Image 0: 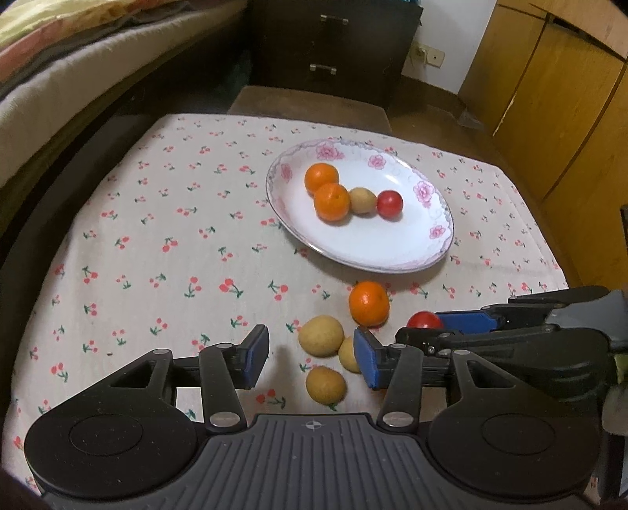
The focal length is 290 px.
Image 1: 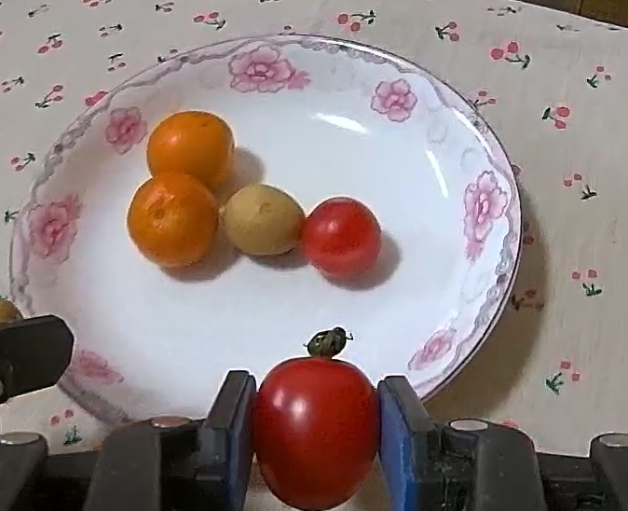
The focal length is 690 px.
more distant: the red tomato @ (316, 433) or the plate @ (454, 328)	The plate
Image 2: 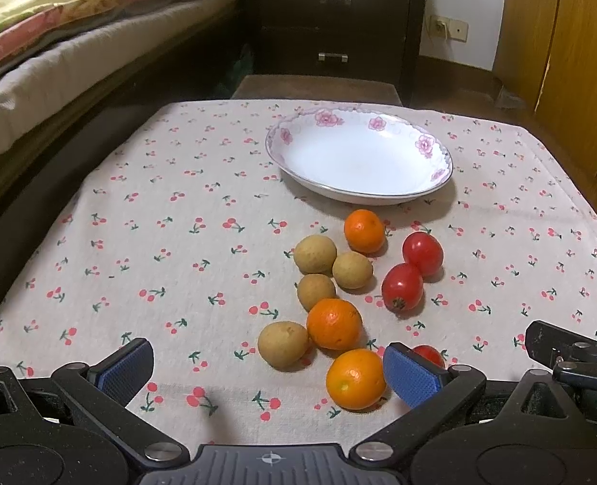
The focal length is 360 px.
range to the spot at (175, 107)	0.493 m
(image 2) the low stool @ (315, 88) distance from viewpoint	0.574 m
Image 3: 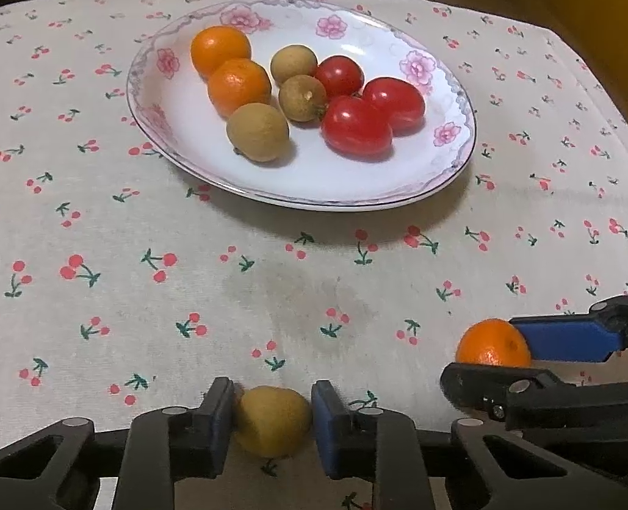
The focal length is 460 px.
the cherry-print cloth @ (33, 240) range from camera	0.183 m
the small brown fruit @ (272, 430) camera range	0.137 m
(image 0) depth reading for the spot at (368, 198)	0.272 m
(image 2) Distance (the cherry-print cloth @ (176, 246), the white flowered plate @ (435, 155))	0.270 m
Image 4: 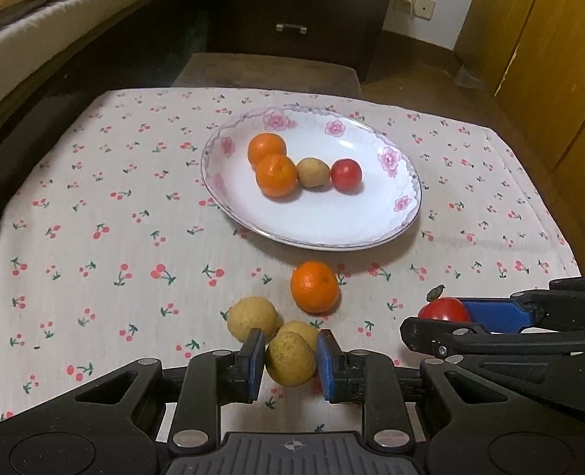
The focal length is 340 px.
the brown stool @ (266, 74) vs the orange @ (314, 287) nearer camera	The orange
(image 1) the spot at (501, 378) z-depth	0.234 m
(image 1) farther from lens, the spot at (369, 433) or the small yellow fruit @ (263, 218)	The small yellow fruit @ (263, 218)
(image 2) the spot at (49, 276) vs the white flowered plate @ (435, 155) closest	The spot at (49, 276)
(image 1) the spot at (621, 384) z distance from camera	0.227 m
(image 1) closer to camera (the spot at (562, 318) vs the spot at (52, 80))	The spot at (562, 318)
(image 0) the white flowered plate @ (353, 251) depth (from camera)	0.259 m
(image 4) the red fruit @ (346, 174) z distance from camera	0.287 m
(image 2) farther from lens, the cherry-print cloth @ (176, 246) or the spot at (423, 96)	The spot at (423, 96)
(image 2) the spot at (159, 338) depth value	0.214 m
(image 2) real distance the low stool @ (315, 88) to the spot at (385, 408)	0.528 m
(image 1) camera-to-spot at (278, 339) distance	0.246 m
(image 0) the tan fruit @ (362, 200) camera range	0.271 m
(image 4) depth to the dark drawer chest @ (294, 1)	0.842 m
